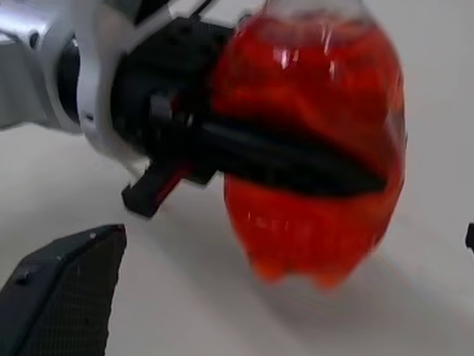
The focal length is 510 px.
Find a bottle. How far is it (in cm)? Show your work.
Location: (310, 66)
Endpoints: (212, 98), (402, 86)
Size in pixels = sqrt((402 - 212)^2 + (98 - 86)^2) = 190 px
Physical size ≈ 6.8 cm
Distance = focal length * physical size / size in pixels = 510 * 6.8 / 190 = 18.3 cm
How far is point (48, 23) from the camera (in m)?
0.223
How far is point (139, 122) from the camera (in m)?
0.199
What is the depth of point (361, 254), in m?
0.218
